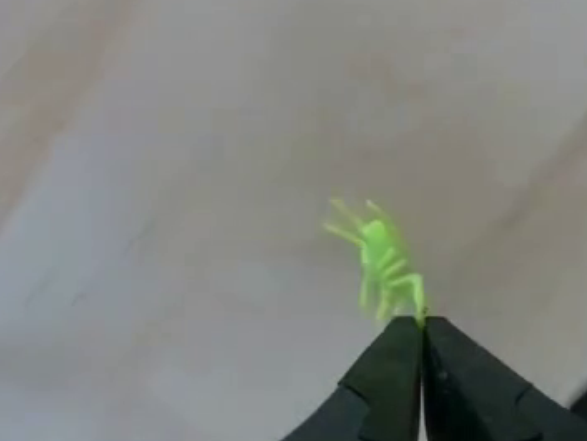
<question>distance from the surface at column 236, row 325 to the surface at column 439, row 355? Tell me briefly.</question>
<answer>Around 0.062 m.</answer>
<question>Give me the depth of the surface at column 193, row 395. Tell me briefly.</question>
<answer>It's roughly 0.139 m from the lens.</answer>
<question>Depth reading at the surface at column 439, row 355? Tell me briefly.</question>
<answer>Depth: 0.082 m.</answer>
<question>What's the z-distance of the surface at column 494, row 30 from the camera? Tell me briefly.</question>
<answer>0.108 m or so.</answer>
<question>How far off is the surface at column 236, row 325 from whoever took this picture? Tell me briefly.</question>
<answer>That's 0.132 m.</answer>
